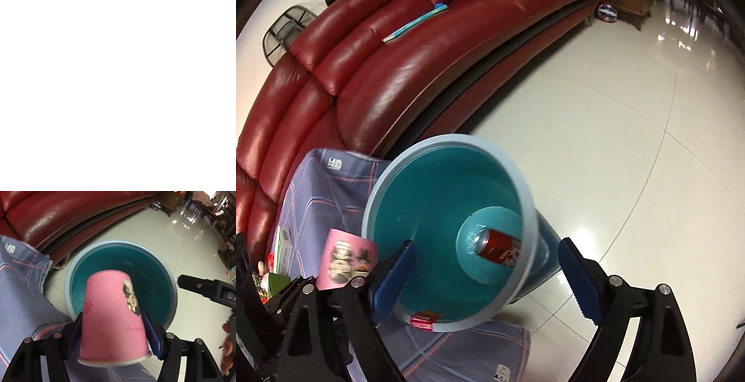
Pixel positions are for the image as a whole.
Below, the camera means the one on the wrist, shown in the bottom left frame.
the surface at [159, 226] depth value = 1.091 metres
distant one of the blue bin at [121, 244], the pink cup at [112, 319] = the blue bin
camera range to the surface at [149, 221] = 1.090 metres
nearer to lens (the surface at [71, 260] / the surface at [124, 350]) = the surface at [124, 350]
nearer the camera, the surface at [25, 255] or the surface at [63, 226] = the surface at [25, 255]
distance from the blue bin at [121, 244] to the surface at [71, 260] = 0.550 metres
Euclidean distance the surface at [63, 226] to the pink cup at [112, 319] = 0.445 metres
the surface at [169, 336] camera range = 0.071 metres
